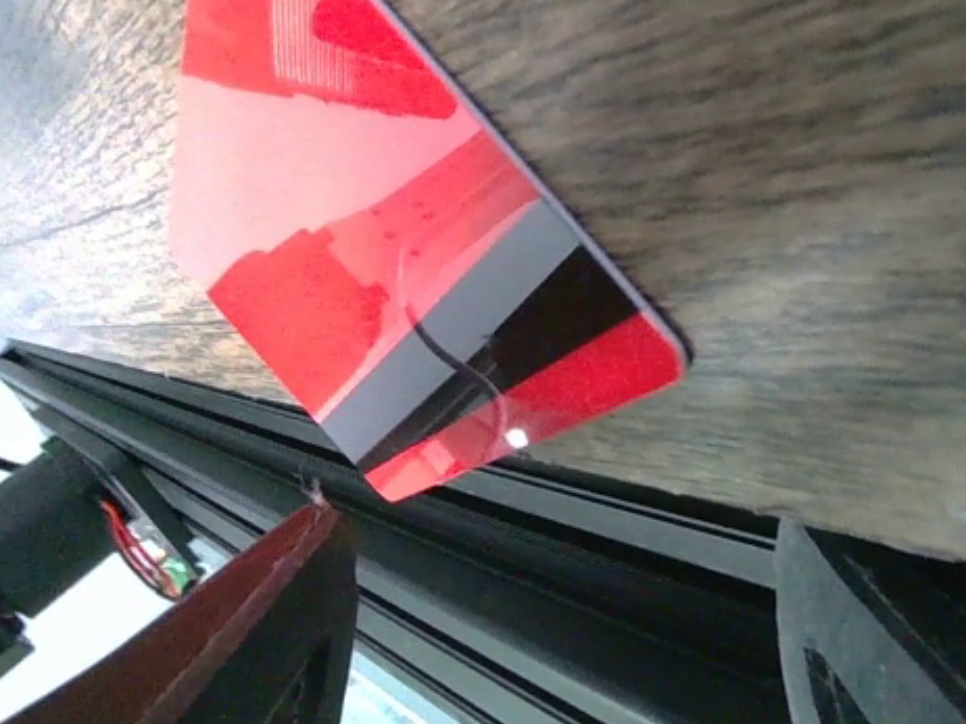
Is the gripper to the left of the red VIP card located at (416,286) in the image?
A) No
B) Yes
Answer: A) No
